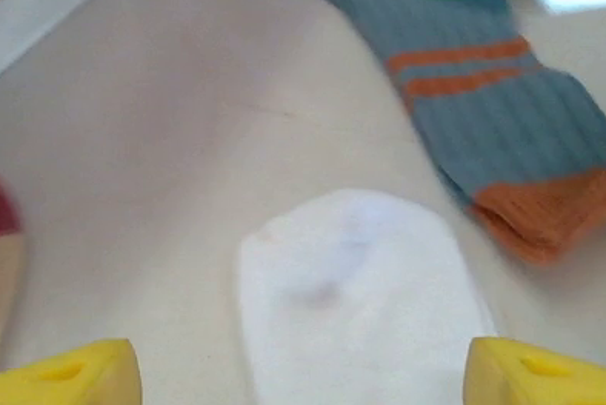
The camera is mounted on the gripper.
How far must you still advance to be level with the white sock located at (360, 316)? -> Around 96 millimeters
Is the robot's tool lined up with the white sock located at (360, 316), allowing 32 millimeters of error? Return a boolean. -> False
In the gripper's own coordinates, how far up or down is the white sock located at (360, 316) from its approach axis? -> 74 millimeters down
